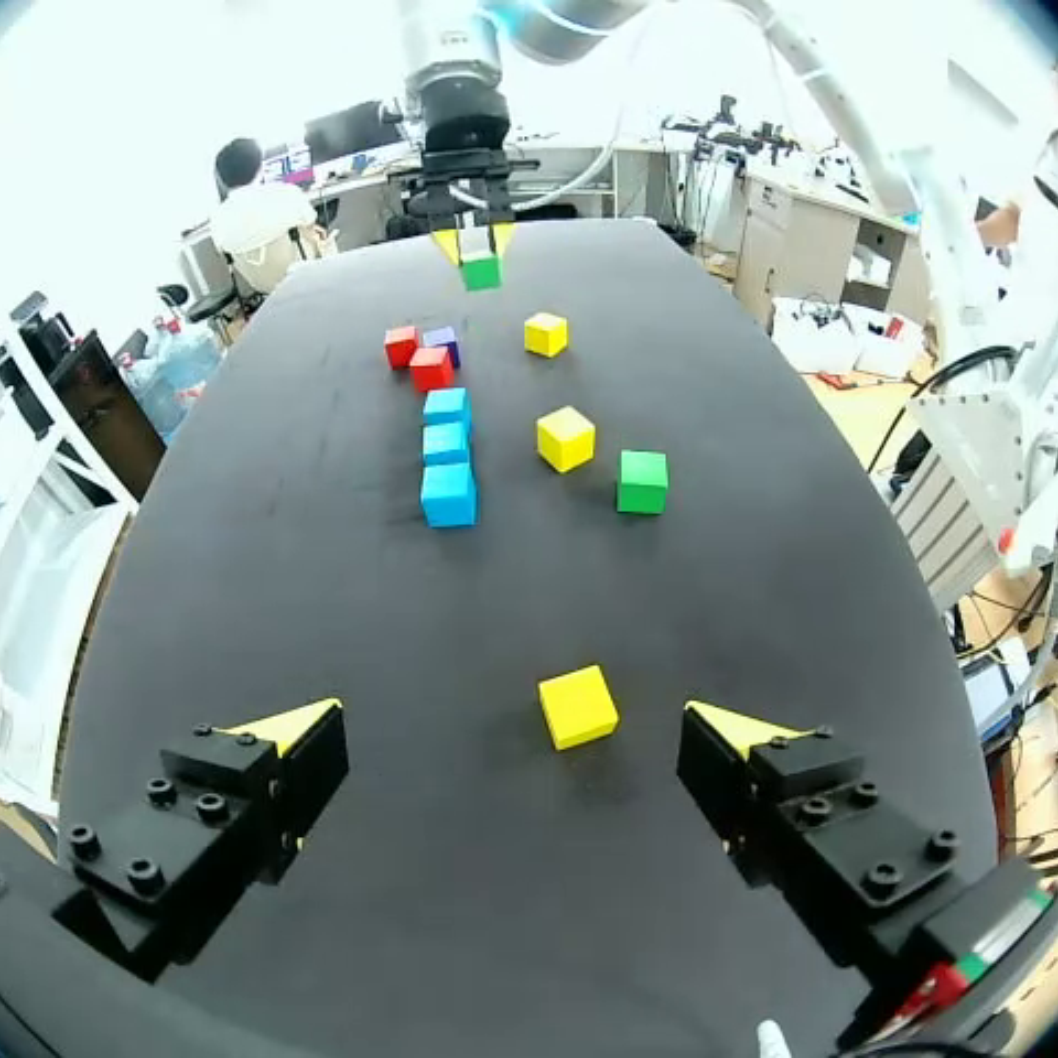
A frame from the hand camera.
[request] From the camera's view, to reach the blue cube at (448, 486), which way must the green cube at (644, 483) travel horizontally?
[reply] Left.
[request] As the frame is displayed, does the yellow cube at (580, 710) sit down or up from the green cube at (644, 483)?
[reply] Down.
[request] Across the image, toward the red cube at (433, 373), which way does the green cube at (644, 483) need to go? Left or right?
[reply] Left.
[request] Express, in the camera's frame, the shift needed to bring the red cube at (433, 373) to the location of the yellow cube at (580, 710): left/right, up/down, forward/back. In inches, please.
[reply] Right: 4.0 inches, down: 8.8 inches and back: 7.2 inches.
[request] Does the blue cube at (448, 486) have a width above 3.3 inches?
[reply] Nope.
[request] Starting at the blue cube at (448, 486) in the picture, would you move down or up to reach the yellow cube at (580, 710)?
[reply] Down.
